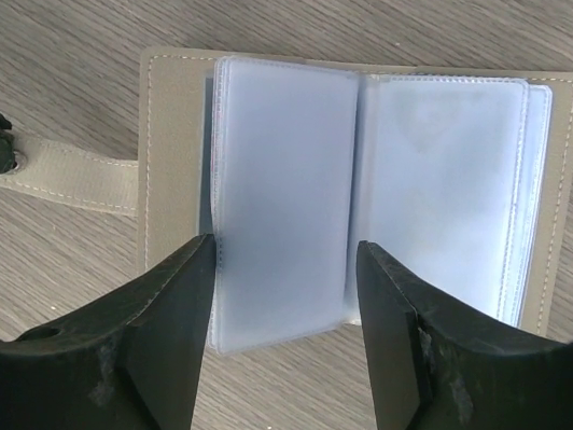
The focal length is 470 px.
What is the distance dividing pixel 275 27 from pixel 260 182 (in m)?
0.07

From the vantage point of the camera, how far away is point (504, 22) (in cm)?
16.4

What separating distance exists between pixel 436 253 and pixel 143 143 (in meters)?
0.12

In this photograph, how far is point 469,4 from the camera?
0.17 metres

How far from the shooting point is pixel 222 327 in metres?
0.16

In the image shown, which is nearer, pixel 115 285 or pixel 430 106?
pixel 430 106

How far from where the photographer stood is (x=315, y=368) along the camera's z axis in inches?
8.01

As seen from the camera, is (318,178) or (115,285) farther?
(115,285)

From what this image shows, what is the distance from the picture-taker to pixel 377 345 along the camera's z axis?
112 millimetres

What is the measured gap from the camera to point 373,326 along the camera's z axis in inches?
4.64

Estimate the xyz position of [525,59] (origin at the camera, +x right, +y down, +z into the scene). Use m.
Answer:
(0.087, -0.056, 0.165)

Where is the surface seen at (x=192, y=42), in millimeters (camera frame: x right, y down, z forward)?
(-38, -70, 186)

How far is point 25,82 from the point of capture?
20.3 centimetres

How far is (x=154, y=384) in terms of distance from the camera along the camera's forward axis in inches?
3.43

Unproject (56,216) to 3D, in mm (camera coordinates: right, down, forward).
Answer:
(-105, 0, 212)

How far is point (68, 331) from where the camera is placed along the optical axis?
77 millimetres

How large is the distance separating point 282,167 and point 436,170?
0.06 meters

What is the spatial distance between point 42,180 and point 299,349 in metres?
0.14

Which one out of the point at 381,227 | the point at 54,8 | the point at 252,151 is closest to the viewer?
the point at 252,151

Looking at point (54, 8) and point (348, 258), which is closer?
point (348, 258)

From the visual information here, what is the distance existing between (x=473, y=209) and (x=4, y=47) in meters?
0.21

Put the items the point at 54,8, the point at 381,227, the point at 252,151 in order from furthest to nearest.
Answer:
the point at 54,8
the point at 381,227
the point at 252,151
